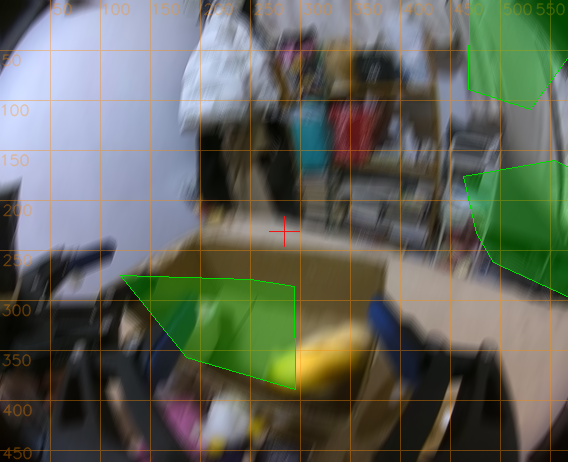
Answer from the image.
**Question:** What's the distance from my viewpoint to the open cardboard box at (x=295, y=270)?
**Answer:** 9.5 inches

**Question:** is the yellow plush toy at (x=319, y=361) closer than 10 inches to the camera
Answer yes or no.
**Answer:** Yes

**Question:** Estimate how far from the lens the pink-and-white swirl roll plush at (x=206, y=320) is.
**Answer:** 8.8 inches

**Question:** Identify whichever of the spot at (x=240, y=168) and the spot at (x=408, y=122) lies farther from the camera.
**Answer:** The spot at (x=240, y=168)

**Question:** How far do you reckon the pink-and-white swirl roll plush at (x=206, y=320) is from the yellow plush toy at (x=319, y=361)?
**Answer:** 5.4 inches

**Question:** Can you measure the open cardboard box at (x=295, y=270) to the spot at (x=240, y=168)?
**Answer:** 38.8 inches

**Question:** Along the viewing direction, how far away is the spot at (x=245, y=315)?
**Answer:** 11.6 inches

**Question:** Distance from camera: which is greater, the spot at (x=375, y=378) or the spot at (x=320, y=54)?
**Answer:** The spot at (x=320, y=54)

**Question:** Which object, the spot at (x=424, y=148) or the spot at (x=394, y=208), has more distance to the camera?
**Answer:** The spot at (x=394, y=208)

